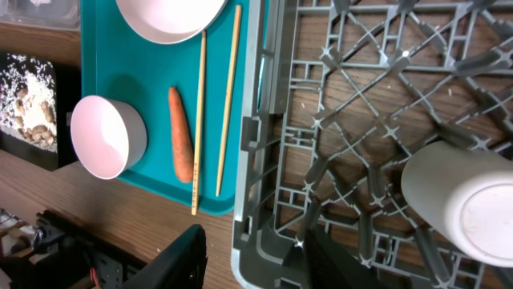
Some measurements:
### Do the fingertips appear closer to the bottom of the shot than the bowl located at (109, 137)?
Yes.

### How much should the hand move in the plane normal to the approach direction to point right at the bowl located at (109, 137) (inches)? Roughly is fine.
It's 9 in to the left and 4 in down in the gripper's frame.

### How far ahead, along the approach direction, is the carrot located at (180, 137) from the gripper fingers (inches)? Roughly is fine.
10 in ahead.

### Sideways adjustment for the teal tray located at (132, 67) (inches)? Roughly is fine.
7 in to the left, more or less.

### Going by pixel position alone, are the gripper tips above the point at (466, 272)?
Yes.

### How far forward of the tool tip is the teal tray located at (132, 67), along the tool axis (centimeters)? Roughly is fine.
Roughly 32 cm.

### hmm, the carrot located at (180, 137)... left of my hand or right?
That's left.

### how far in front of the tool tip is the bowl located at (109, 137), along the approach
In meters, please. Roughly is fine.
The bowl located at (109, 137) is 0.30 m ahead.

